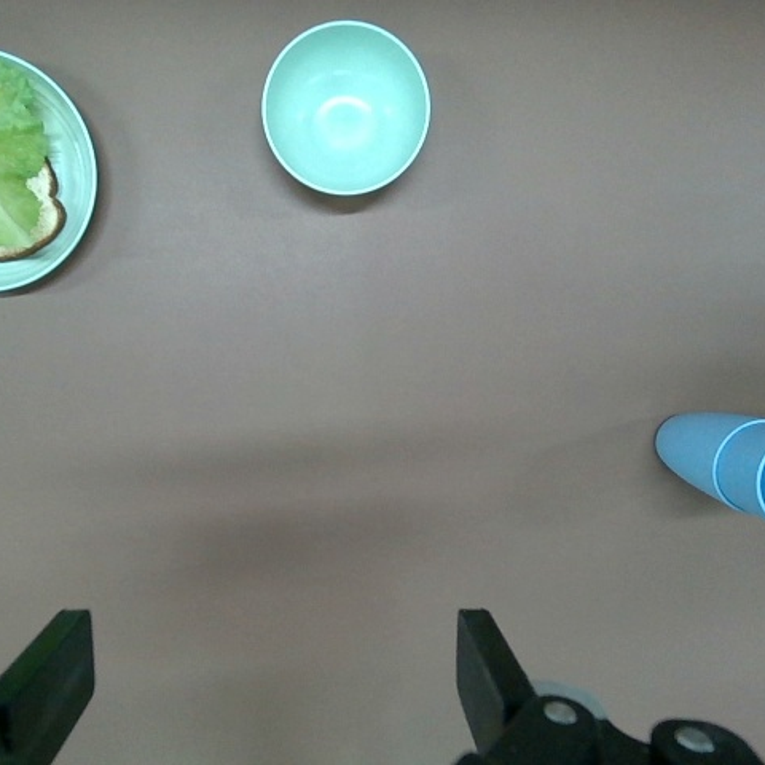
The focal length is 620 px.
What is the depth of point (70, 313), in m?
0.560
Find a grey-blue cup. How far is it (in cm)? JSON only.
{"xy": [759, 466], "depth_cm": 44.9}
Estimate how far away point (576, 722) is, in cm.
10.0
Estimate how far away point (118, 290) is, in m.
0.559
